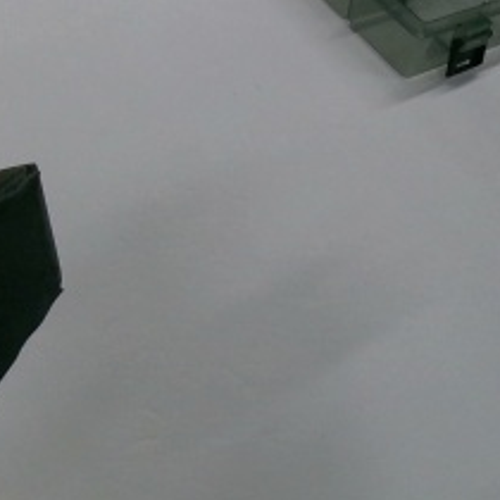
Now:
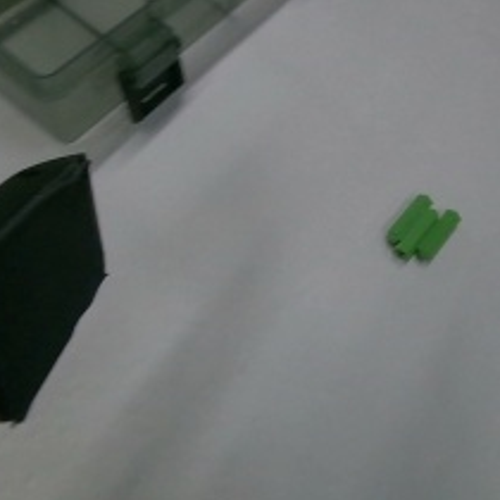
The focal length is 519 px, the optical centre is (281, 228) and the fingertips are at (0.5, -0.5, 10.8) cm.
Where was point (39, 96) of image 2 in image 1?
[415, 34]
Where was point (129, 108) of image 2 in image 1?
[448, 66]
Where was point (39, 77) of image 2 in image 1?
[421, 21]
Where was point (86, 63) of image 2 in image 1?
[444, 24]
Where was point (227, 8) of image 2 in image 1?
out of view
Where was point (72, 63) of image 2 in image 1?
[439, 20]
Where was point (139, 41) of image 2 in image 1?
[471, 25]
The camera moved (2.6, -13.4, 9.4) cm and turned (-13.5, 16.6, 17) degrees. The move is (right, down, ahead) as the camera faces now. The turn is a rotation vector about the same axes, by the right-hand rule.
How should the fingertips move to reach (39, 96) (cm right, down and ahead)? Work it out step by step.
Match in image 1: (415, 34)
Lens distortion: small
Corrected for the turn = (415, 34) rotated by (13.5, -16.6, -17) degrees = (182, -129)
Shift in y = -129 - 96 = -225 px
Pixels from centre = -129 - 228 = -357 px
Depth = (focal length · move down - pixels from centre · move ahead) / shift = (519 · (-13.4) - (-357) · 9.4) / (-225) = (-6954.6 - (-3355.8)) / (-225) = -3598.8 / (-225) = 16.0 cm
Right of the camera = (x - centre x) · depth / focal length = (39 - 281) · 16.0 / 519 = -7.5 cm
Down from the camera = (y - centre y) · depth / focal length = (96 - 228) · 16.0 / 519 = -4.1 cm
From the fingertips = (right, down, depth) - fingertips = (-7.5, -4.1, 16.0) - (0.5, -0.5, 10.8) = (-8.0, -3.6, 5.2) cm
Between the fingers? no
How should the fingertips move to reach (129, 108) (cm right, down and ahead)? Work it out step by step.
Match in image 1: (448, 66)
Lens distortion: small
Corrected for the turn = (448, 66) rotated by (13.5, -16.6, -17) degrees = (227, -96)
Shift in y = -96 - 108 = -204 px
Pixels from centre = -96 - 228 = -324 px
Depth = (focal length · move down - pixels from centre · move ahead) / shift = (519 · (-13.4) - (-324) · 9.4) / (-204) = (-6954.6 - (-3045.6)) / (-204) = -3909 / (-204) = 19.2 cm
Right of the camera = (x - centre x) · depth / focal length = (129 - 281) · 19.2 / 519 = -5.6 cm
Down from the camera = (y - centre y) · depth / focal length = (108 - 228) · 19.2 / 519 = -4.4 cm
From the fingertips = (right, down, depth) - fingertips = (-5.6, -4.4, 19.2) - (0.5, -0.5, 10.8) = (-6.1, -3.9, 8.4) cm
Between the fingers? no
